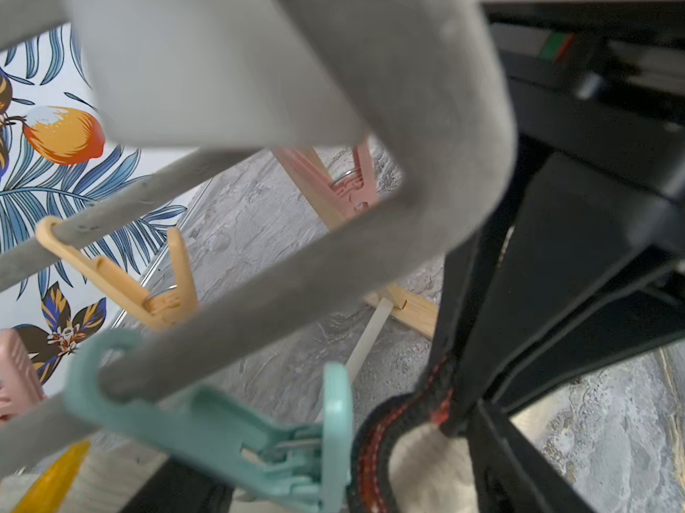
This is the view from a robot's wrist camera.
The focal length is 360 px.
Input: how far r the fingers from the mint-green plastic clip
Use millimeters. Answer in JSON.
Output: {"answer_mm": 40}
